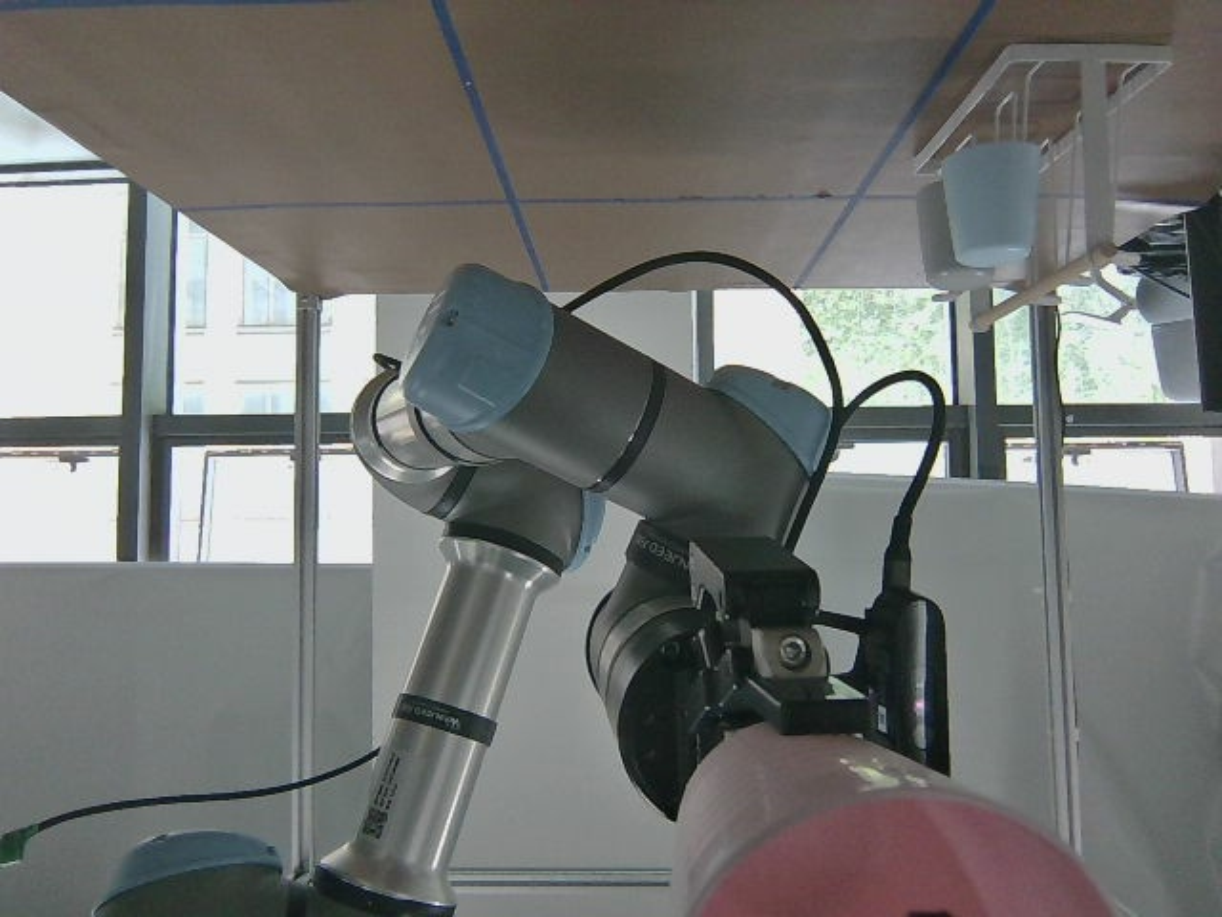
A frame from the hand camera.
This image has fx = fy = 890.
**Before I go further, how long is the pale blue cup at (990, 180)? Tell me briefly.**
Maybe 9.5 centimeters.

